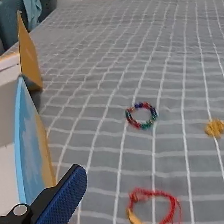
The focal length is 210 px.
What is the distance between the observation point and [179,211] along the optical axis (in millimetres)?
230

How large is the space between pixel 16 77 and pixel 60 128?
12.9 cm

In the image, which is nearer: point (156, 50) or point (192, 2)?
point (156, 50)

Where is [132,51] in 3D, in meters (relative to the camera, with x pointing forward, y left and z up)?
(0.642, -0.060, 0.192)

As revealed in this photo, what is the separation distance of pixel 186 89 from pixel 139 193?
263 mm

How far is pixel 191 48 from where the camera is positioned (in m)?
0.606

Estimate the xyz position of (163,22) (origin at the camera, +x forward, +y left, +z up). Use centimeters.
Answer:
(82.8, -20.7, 39.4)

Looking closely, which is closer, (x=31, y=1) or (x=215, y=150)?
(x=215, y=150)

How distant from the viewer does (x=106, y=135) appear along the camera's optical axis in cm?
35.5

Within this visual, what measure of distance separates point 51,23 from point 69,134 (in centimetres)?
90.3

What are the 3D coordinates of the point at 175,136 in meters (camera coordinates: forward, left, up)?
(0.325, -0.102, -0.039)

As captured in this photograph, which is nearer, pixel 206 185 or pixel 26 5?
pixel 206 185

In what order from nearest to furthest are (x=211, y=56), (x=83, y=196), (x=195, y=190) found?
(x=195, y=190)
(x=83, y=196)
(x=211, y=56)

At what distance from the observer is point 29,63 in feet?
1.331

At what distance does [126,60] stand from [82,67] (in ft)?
0.433

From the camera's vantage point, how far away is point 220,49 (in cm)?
57.8

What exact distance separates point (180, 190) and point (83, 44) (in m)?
0.653

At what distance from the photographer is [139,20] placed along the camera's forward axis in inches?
34.27

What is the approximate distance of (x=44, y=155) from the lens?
0.303 metres

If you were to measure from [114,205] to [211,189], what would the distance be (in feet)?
0.430

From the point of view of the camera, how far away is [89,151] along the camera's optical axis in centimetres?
33.2

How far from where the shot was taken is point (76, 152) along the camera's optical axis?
1.103ft

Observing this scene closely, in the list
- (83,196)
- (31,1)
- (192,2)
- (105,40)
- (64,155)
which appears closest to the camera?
(83,196)
